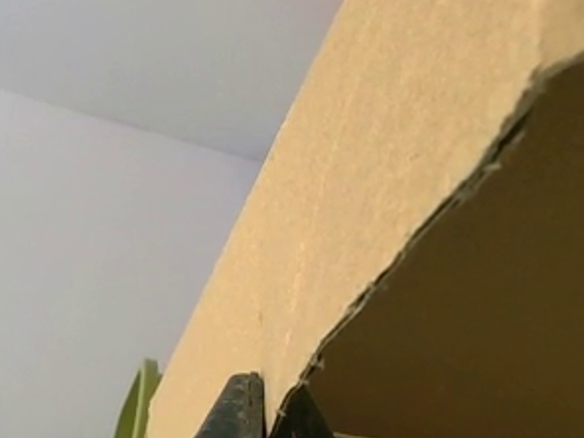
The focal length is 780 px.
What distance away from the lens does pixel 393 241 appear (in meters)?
0.10

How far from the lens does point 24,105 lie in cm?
86.8

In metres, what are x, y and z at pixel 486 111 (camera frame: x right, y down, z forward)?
(0.020, -0.011, 0.082)

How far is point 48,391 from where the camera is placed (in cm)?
75.9

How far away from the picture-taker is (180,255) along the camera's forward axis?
0.86m

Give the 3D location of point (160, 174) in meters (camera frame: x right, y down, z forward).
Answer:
(-0.148, -0.049, 0.885)

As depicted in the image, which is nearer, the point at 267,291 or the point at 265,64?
the point at 267,291

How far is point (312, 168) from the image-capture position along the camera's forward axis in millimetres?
150

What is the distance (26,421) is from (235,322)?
640mm

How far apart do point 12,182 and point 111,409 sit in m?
0.27

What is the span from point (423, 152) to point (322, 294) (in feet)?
0.11

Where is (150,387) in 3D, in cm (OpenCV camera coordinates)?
(-9.5, 11.4, 51.4)

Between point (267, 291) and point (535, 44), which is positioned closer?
point (535, 44)

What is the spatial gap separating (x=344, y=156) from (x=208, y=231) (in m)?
0.75

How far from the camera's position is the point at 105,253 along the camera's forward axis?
83.1cm

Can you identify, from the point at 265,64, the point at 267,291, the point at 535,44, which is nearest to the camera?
the point at 535,44

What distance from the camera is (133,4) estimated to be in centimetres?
71.8

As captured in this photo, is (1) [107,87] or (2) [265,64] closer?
(2) [265,64]

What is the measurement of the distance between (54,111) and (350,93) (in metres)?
0.79

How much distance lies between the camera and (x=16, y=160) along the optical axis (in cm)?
84.0

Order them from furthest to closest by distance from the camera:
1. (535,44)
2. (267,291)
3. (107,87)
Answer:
1. (107,87)
2. (267,291)
3. (535,44)

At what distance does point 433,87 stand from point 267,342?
0.06 metres

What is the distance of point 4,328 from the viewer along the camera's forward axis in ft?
2.53
